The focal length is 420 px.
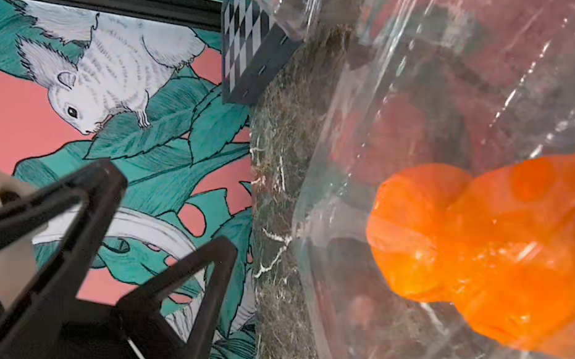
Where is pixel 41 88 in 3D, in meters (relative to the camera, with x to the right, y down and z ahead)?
(-0.321, -0.108, 0.570)

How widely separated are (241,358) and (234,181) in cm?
23.8

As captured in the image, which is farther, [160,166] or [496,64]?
[160,166]

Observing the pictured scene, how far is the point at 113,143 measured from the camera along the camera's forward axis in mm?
583

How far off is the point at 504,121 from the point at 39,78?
0.582 metres

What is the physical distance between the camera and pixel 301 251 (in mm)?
392

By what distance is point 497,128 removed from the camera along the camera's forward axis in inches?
7.24

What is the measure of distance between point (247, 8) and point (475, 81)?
316 mm

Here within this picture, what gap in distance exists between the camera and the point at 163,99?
2.033 ft

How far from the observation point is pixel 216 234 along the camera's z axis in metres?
0.598

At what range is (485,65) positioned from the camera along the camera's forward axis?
0.636 ft

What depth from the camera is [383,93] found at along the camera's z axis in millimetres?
272

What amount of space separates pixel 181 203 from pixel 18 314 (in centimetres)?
46.5

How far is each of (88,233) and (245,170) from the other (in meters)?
0.499

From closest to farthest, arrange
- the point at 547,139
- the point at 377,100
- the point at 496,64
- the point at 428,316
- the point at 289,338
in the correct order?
the point at 547,139, the point at 496,64, the point at 428,316, the point at 377,100, the point at 289,338

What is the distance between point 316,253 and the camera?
1.175ft

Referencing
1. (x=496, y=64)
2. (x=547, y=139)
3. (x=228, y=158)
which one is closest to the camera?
(x=547, y=139)

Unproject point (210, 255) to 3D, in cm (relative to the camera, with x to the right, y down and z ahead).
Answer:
(-4.3, 4.0, 23.1)

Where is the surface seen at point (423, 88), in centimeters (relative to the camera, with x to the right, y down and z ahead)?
(7.6, -4.6, 23.5)

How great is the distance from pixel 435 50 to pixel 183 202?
441 mm

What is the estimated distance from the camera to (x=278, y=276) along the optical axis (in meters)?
0.454

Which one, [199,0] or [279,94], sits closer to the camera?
[279,94]

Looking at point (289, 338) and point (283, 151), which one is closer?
point (289, 338)
